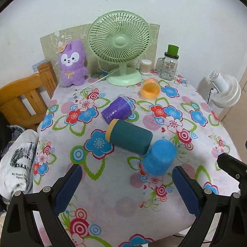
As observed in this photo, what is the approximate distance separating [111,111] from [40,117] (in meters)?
0.62

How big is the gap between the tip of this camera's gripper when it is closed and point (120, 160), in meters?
0.17

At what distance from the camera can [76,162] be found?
0.921 feet

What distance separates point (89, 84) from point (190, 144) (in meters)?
0.49

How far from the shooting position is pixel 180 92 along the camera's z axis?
19.11 inches

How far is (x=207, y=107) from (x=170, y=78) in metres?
0.24

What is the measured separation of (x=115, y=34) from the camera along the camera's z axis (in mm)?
292

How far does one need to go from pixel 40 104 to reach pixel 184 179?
2.611 feet

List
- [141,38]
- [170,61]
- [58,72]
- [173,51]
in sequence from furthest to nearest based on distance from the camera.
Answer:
[58,72] > [170,61] > [173,51] > [141,38]

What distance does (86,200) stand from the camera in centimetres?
22.1

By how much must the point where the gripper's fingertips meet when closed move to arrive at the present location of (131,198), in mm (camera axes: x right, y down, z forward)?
(15, 125, 99)

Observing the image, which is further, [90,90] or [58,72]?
[58,72]

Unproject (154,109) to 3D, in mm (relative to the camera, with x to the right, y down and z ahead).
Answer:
(108, -52, 408)

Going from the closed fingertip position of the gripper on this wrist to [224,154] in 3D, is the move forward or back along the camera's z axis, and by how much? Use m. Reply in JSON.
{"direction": "back", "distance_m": 0.035}

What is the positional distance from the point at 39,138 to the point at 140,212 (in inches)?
15.10

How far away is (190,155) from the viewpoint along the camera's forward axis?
290mm

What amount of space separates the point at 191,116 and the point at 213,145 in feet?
0.45

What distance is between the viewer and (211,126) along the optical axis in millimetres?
359

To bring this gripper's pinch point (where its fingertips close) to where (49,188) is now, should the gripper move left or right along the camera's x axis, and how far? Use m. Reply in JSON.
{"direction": "left", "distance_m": 0.059}

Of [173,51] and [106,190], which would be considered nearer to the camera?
[106,190]

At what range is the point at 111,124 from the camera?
0.947 ft

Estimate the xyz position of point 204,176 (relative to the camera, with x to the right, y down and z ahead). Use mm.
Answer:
(230, 145, 245)

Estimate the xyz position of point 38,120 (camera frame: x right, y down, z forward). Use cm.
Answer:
(-58.4, -3.0, 65.3)

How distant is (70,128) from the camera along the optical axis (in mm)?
355

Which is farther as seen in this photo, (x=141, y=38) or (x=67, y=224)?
(x=141, y=38)

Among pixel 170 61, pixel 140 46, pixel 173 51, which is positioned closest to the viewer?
pixel 140 46

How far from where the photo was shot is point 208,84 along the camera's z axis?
785 millimetres
